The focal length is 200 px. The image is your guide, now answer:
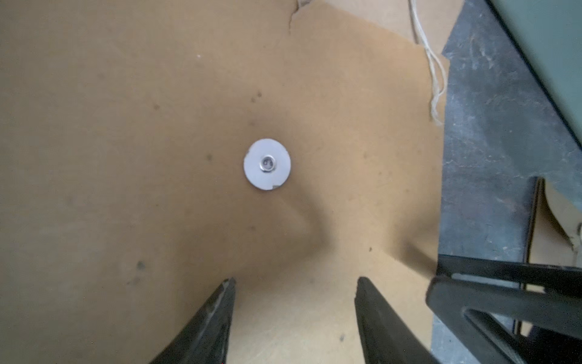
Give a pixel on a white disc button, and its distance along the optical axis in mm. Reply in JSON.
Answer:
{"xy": [267, 164], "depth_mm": 100}

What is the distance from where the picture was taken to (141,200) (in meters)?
0.08

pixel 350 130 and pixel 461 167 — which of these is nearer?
pixel 350 130

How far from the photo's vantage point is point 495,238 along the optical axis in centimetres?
17.9

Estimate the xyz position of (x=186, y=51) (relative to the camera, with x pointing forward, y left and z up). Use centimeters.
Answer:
(9.0, 4.8, 5.2)

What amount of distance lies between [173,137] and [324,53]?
0.291ft

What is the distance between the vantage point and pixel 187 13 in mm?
91

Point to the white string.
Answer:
(436,79)

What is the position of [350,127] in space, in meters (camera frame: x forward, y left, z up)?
(0.119, -0.033, 0.027)

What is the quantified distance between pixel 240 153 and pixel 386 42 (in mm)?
115

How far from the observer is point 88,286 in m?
0.07

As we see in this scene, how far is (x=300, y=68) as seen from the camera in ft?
0.36

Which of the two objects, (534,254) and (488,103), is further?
(534,254)

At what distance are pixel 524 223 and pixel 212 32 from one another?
30.4cm

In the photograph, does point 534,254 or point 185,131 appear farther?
point 534,254

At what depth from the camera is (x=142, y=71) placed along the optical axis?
0.08 m

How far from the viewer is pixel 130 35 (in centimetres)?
8.3

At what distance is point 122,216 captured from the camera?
3.13 inches

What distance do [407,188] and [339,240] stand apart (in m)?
0.06
